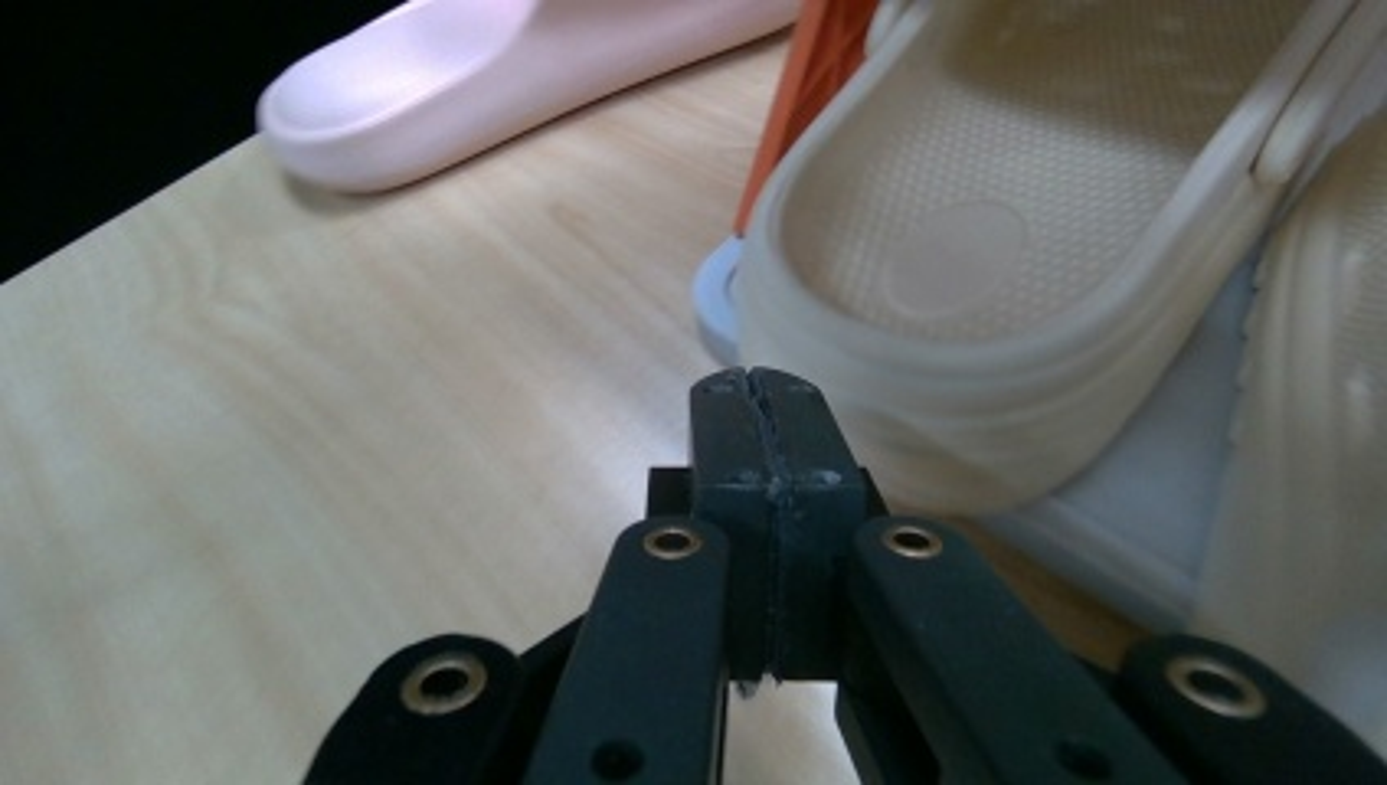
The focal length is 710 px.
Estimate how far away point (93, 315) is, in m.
0.262
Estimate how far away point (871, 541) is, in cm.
7.3
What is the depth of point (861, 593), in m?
0.070
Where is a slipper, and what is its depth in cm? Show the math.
Location: (1022, 194)
Edges: (869, 59), (1209, 299)
Span in pixels = √((1209 - 869)² + (299 - 59)²) = 416 px
Physical span ≈ 8.5 cm
Depth = focal length · physical span / span in pixels = 710 · 8.5 / 416 = 14.5 cm
